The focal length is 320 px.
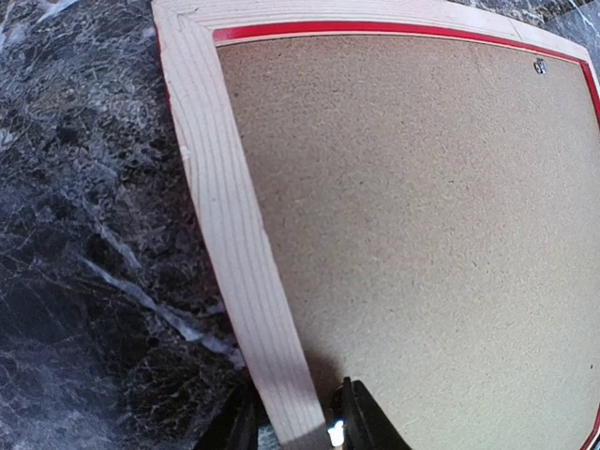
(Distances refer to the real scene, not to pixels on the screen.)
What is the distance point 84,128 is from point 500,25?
0.624 feet

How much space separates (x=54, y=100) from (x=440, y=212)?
140 millimetres

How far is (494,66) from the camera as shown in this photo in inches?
4.98

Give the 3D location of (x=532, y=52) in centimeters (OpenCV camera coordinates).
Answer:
(15.0, -10.8, 14.1)

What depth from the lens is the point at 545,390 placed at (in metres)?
0.143

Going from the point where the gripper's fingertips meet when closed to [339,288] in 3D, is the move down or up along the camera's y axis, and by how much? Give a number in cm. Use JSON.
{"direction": "up", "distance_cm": 3.5}

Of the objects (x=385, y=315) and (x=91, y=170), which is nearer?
(x=91, y=170)

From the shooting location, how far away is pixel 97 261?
0.083 metres

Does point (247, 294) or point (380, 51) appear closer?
point (247, 294)

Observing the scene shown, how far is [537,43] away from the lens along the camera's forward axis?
135 mm

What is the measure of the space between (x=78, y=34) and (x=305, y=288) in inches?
4.47

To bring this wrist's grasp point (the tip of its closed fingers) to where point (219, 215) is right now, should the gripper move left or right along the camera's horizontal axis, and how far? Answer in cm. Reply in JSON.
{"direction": "left", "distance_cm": 2.0}

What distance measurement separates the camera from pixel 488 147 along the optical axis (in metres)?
0.122

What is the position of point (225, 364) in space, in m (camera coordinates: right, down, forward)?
(-0.021, 0.044, 0.095)

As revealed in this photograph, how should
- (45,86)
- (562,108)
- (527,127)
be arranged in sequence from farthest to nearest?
(562,108), (527,127), (45,86)

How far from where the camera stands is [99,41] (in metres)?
0.081

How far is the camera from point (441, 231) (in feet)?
0.368

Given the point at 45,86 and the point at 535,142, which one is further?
the point at 535,142

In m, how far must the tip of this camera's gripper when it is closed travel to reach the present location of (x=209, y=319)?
0.038

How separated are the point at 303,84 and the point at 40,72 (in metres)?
0.089

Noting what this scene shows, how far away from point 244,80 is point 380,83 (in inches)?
1.93

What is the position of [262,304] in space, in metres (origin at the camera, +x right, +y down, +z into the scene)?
(-0.008, 0.020, 0.080)

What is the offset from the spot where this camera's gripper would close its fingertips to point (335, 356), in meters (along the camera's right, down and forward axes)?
(0.011, -0.012, 0.004)

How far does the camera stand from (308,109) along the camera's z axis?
97 mm

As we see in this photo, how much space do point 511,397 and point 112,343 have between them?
0.624ft

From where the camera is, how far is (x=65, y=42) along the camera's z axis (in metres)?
0.077

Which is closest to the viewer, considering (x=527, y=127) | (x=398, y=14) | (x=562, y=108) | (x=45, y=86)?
(x=45, y=86)
